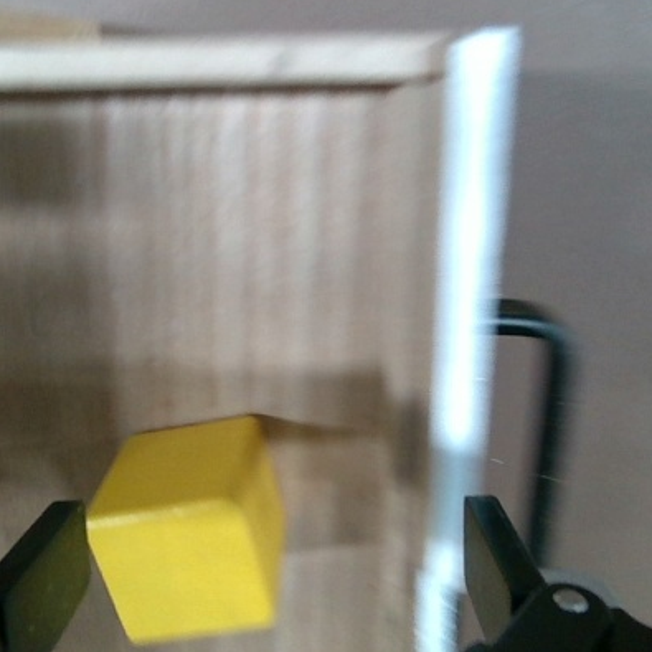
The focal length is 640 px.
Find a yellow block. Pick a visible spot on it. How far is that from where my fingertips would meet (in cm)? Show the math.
Where the fingertips would meet: pixel (275, 507), depth ≈ 16.4 cm
Yellow block: pixel (187, 515), depth ≈ 17.6 cm
Forward = object depth − fingertip depth = 17.6 − 16.4 = 1.2 cm
Right of the fingertips ≈ -2.5 cm
Down from the fingertips ≈ 0.7 cm
Total distance = √(forward² + right² + down²) = √(1.2² + (-2.5)² + 0.7²) = 2.9 cm
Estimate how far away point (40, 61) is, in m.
0.182
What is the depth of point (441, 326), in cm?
19.8
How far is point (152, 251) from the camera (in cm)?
21.6
